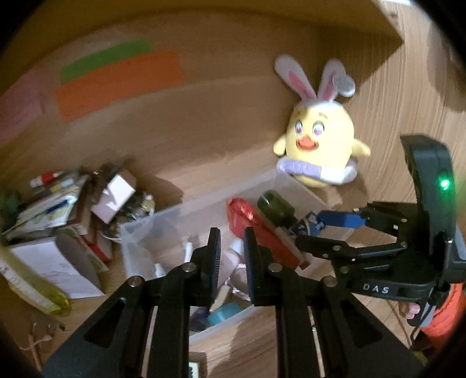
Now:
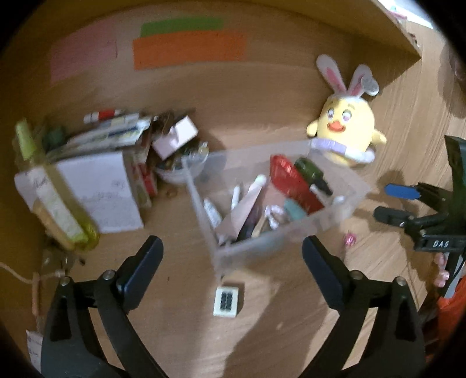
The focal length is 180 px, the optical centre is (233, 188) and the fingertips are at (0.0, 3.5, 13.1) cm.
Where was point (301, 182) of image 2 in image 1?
[267, 227]
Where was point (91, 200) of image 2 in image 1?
[52, 275]
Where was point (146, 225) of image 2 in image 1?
[107, 291]
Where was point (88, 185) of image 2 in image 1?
[43, 265]
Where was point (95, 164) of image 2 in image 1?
[39, 249]
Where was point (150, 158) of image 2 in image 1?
[94, 222]
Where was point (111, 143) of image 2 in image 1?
[47, 222]
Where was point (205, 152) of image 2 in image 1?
[150, 207]
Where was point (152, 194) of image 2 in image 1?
[105, 260]
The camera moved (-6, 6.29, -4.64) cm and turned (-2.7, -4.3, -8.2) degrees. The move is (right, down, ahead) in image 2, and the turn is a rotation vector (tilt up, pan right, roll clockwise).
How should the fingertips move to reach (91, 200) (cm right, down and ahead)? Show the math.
Match in image 1: (52, 275)
Lens distortion: too large to triangulate
Depth by eye ≈ 19.6 cm
Right of the camera ≈ -20.0 cm
Down from the camera ≈ 1.6 cm
Offset = (right, down, depth) − fingertips = (-20.0, 1.6, 19.6) − (0.0, 3.5, 13.1) = (-20.0, -1.9, 6.5) cm
Between the fingers? no
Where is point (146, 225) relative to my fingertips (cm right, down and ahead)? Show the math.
Match in image 1: (107, 291)
Lens distortion: too large to triangulate
Depth by eye ≈ 25.8 cm
Right of the camera ≈ -13.7 cm
Down from the camera ≈ 5.9 cm
Offset = (right, down, depth) − fingertips = (-13.7, 5.9, 25.8) − (0.0, 3.5, 13.1) = (-13.7, 2.4, 12.7) cm
Between the fingers? no
